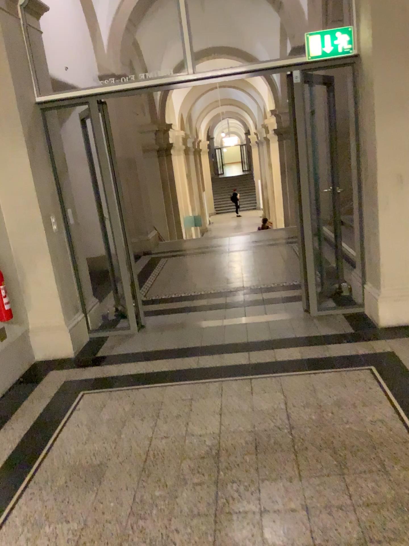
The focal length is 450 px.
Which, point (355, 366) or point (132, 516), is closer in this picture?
point (132, 516)

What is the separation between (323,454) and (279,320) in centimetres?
195

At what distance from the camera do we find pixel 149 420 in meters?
2.83

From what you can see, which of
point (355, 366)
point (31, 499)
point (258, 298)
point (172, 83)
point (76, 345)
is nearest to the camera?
point (31, 499)

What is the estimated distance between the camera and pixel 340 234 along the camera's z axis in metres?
4.64

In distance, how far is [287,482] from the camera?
216cm

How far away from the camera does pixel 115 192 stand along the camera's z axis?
13.4 ft

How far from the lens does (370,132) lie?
3.46 meters

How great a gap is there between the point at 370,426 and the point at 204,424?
941mm

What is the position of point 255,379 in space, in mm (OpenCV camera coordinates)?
(365, 788, 3174)

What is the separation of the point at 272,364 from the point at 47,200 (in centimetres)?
230

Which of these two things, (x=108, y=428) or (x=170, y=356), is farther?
(x=170, y=356)

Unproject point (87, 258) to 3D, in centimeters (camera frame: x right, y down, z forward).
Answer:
(-119, -9, 465)

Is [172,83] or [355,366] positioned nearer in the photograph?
[355,366]

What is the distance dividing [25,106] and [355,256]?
331 cm

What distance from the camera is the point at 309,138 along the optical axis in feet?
13.6

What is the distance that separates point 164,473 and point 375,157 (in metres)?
2.67

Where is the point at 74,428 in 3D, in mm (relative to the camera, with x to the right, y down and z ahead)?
(-809, 1013, 2840)

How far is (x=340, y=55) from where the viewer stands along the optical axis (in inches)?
140

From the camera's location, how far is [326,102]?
4.13 metres

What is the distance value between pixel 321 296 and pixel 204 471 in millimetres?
2440

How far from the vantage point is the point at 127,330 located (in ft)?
14.6

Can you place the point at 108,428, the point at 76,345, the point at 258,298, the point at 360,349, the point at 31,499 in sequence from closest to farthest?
the point at 31,499, the point at 108,428, the point at 360,349, the point at 76,345, the point at 258,298
